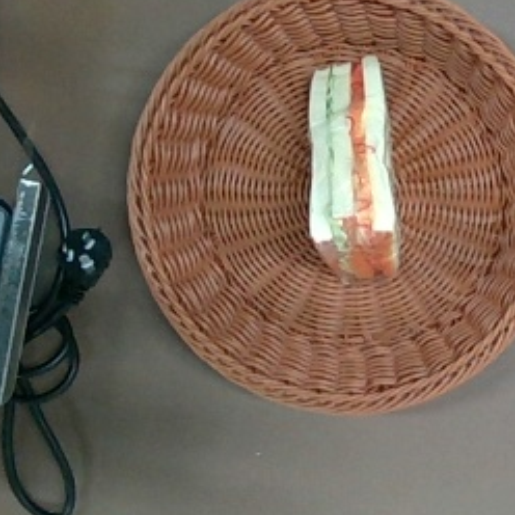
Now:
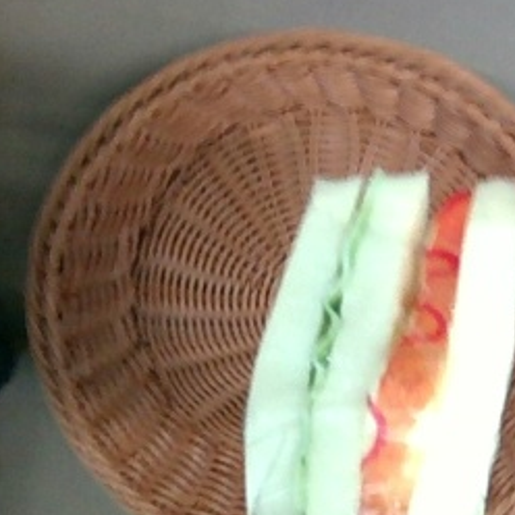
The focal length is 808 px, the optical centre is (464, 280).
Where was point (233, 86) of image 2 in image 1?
[277, 21]
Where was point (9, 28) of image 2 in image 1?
[115, 0]
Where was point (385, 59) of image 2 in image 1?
out of view
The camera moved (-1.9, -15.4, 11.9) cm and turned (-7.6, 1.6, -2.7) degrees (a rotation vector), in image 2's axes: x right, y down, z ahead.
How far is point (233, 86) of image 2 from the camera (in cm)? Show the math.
Same point in image 1: (277, 21)
Lens distortion: small
With the camera's turn undone = (277, 21) rotated by (7.6, -1.6, 2.7) degrees = (258, -115)
Disparity in y = -115 - 86 = -201 px
Pixels from centre = -115 - 280 = -395 px
Depth = (focal length * move down - pixels from centre * move ahead) / disparity = (808 * (-15.4) - (-395) * 11.9) / (-201) = (-12443.2 - (-4700.5)) / (-201) = -7742.7 / (-201) = 38.5 cm
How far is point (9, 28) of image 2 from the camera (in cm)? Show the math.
Same point in image 1: (115, 0)
Lens distortion: small
With the camera's turn undone = (115, 0) rotated by (7.6, -1.6, 2.7) degrees = (83, -150)
Disparity in y = -150 - 28 = -178 px
Pixels from centre = -150 - 280 = -430 px
Depth = (focal length * move down - pixels from centre * move ahead) / disparity = (808 * (-15.4) - (-430) * 11.9) / (-178) = (-12443.2 - (-5117)) / (-178) = -7326.2 / (-178) = 41.2 cm
